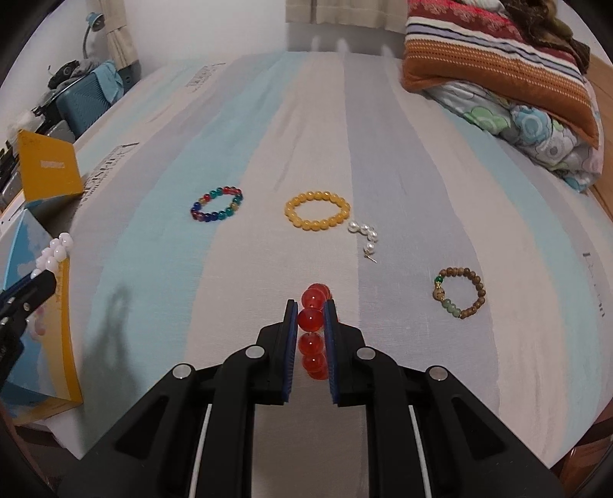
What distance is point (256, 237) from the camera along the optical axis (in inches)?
9.60

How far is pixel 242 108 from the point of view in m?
0.46

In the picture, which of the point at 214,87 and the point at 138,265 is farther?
the point at 214,87

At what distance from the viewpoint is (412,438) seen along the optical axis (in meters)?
0.04

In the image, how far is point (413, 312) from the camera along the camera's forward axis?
0.654 ft

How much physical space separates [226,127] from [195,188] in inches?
7.62

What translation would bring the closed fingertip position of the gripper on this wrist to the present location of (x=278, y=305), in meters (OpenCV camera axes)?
(-0.031, 0.012, 0.073)

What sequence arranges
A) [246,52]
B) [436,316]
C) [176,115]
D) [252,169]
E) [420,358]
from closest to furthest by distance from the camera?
[420,358] → [436,316] → [252,169] → [176,115] → [246,52]

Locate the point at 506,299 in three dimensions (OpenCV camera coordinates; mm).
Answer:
(226, 57, 202)

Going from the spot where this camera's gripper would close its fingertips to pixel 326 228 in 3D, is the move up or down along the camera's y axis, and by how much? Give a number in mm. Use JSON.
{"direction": "up", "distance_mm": 60}

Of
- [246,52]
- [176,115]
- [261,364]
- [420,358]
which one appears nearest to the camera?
[261,364]

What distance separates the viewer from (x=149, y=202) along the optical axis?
0.914 feet

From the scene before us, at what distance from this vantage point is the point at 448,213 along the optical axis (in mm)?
274

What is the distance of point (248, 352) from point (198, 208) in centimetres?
24.5

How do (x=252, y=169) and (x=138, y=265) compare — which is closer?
(x=138, y=265)

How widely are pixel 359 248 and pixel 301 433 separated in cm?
18.1

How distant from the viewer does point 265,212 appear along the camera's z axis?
0.26m

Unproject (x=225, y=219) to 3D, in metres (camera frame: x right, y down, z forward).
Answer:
(-0.100, -0.036, 0.259)

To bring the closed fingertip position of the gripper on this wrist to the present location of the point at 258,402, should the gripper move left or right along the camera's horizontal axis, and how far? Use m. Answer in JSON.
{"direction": "left", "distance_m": 0.018}

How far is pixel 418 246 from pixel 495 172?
0.32 m

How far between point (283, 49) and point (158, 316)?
111.5cm

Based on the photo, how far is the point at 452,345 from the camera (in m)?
0.18

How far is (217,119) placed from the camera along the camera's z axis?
0.43m

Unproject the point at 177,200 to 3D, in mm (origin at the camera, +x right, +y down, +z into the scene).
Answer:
(-184, -67, 279)

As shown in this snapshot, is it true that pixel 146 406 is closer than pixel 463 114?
Yes

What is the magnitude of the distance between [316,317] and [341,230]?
14.8 cm

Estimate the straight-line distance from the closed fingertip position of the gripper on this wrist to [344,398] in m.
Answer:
0.07
